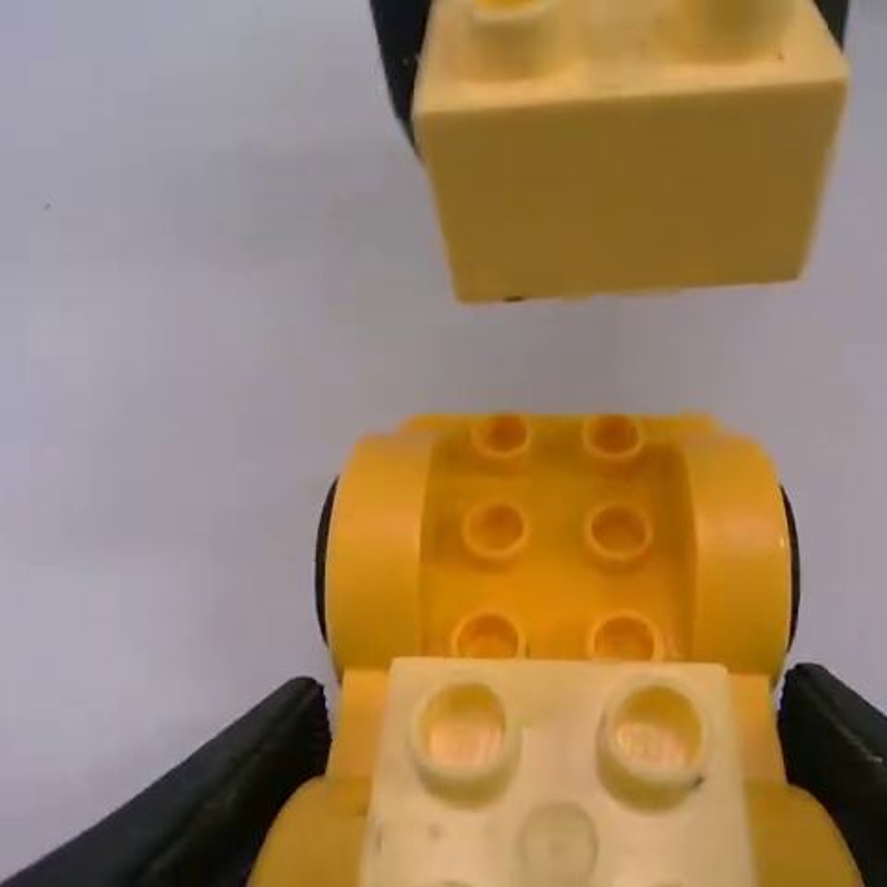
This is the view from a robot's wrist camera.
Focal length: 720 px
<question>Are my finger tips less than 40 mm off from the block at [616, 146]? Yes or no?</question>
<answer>No.</answer>
